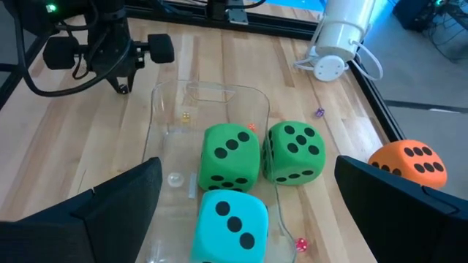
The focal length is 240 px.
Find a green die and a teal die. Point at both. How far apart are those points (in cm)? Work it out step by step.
Green die: at (229, 164), depth ≈ 30.5 cm
Teal die: at (231, 230), depth ≈ 25.8 cm
Gap in the image plane ≈ 6.6 cm
Depth gap = 30.5 − 25.8 = 4.7 cm
Straight-line distance = √(gap in the image plane² + depth gap²) = √(6.6² + 4.7²) = 8.1 cm
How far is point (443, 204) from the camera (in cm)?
6.3
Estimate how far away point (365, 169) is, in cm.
8.9
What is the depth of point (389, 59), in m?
2.536
